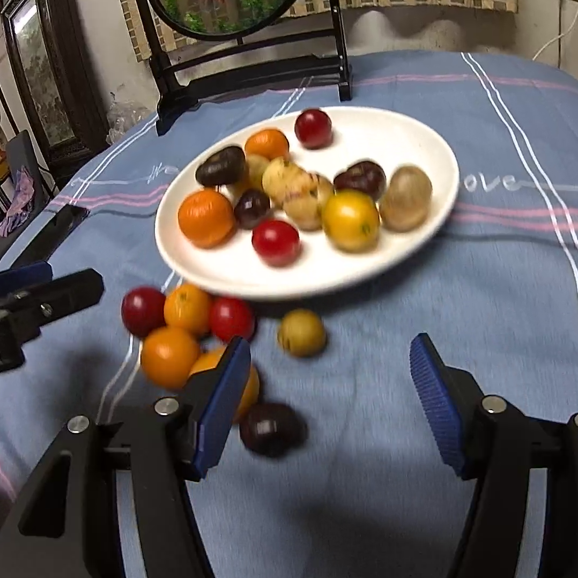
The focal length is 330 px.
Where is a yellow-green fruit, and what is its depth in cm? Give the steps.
Pixel: (302, 334)
Opposite edges: (277, 333), (326, 333)
Size in pixels = 326 − 277 = 49 px
Real size ≈ 2.7 cm
Distance = focal length × real size / size in pixels = 330 × 2.7 / 49 = 18.2 cm
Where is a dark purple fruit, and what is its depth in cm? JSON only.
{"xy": [272, 431], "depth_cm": 13.6}
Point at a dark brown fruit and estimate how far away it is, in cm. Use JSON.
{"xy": [224, 167], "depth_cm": 24.4}
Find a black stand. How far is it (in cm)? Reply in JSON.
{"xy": [177, 99], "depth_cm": 53.8}
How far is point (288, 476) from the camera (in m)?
0.136
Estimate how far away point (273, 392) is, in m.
0.169
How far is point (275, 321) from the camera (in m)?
0.203
